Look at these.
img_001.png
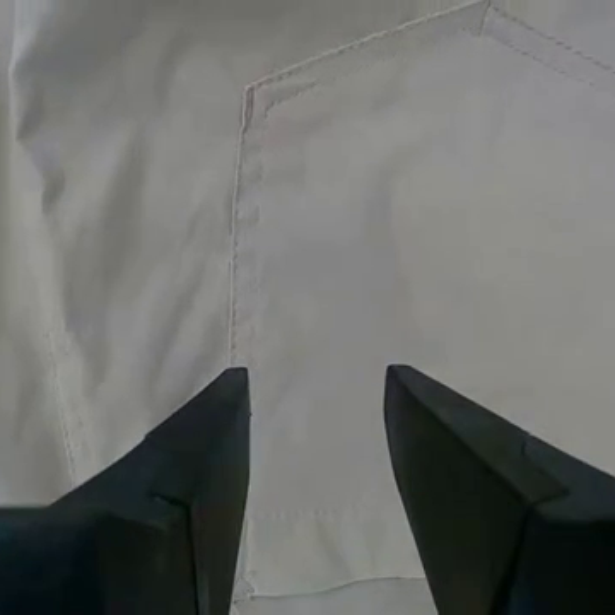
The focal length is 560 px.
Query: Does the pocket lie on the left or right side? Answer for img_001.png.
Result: right
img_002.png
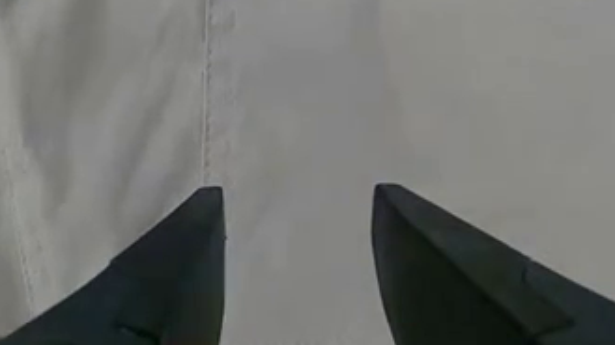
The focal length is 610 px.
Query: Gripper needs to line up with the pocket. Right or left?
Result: right
